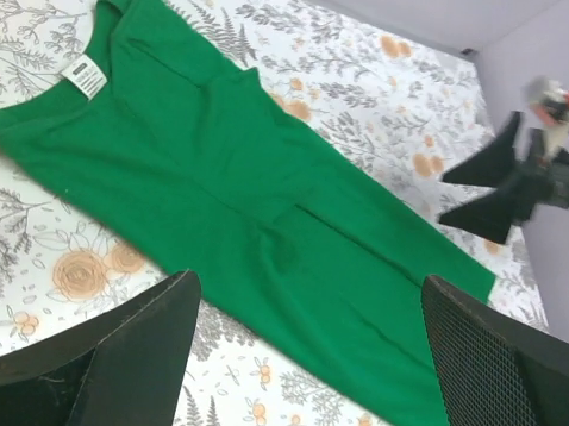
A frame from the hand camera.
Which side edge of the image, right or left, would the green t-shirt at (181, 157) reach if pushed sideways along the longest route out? right
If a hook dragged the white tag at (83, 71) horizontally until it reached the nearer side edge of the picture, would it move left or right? left
